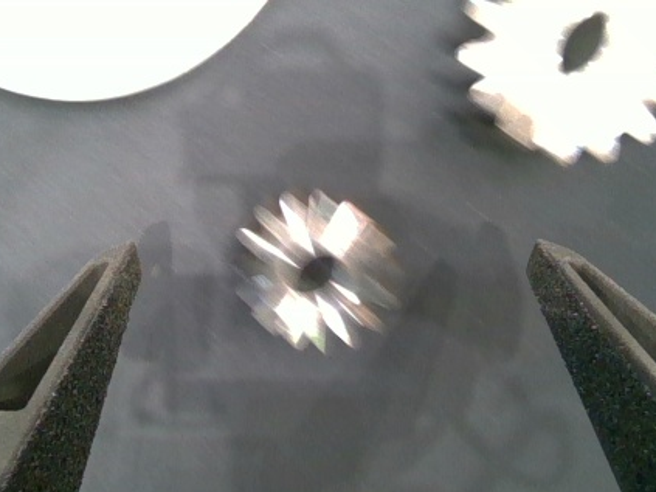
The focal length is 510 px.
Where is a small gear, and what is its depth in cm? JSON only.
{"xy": [320, 266], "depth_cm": 13.9}
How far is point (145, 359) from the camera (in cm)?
17.4
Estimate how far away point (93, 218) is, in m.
0.160
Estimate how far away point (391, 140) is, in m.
0.148
